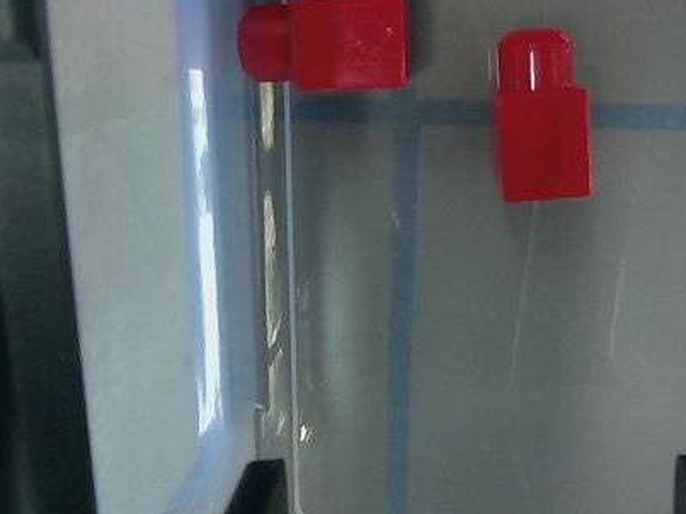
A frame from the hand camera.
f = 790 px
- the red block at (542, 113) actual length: 5.8cm.
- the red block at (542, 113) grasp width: 3.1cm.
